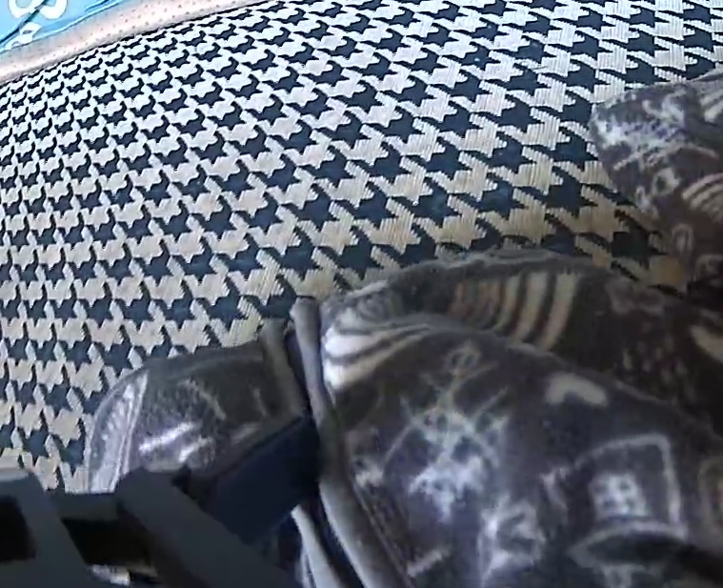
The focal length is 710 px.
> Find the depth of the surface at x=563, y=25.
11.8 inches
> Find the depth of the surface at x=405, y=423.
5.3 inches
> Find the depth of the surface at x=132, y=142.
14.7 inches
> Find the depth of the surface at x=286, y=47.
14.7 inches
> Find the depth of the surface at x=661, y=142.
8.0 inches
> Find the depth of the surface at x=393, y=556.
5.0 inches
